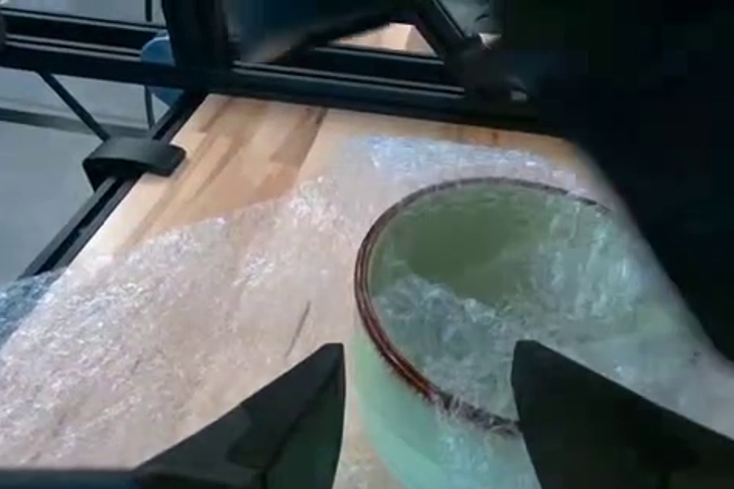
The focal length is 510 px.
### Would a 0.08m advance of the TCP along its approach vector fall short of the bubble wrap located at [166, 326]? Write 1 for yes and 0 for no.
1

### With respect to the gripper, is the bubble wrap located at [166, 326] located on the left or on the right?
left

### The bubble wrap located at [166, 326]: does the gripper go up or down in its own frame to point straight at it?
down

